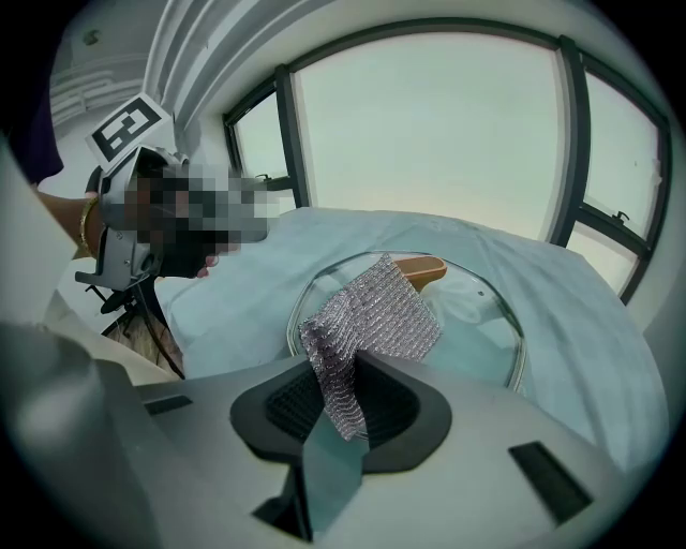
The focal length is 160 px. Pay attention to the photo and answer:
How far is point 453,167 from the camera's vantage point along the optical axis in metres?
0.650

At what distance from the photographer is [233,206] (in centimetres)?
10.9

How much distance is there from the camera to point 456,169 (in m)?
0.649

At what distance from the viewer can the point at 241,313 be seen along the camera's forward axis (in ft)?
0.745

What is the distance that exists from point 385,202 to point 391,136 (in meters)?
0.390

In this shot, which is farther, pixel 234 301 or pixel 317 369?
pixel 234 301

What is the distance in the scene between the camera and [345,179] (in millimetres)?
1019

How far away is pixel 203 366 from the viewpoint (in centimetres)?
15.0

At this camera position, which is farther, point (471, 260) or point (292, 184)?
point (292, 184)

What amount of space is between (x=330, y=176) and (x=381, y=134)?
0.448 meters

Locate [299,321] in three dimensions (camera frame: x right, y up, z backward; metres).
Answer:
(-0.055, -0.065, -0.208)

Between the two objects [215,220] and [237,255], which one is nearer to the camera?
[215,220]

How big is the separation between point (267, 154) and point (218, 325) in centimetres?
159.4

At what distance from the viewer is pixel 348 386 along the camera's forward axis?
94mm

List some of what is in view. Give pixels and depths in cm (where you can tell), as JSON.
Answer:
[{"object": "cloth", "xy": [370, 315]}, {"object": "lid", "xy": [482, 311], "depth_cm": 18.1}]

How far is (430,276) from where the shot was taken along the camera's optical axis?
157 mm

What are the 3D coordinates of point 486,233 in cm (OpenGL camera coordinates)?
(45.2, 12.2, -39.6)

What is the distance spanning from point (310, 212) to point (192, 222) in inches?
27.95
